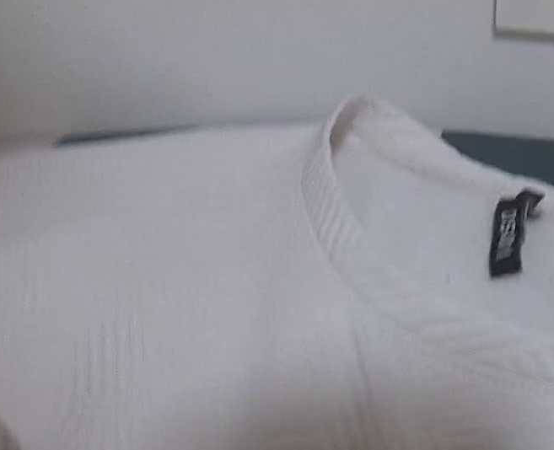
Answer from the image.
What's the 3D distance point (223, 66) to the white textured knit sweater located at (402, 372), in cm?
about 24.1 cm
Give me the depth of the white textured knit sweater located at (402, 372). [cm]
about 22.9 cm
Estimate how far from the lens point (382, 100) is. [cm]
about 36.7 cm
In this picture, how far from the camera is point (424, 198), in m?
about 0.318 m
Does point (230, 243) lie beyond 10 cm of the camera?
yep
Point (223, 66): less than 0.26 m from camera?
nope
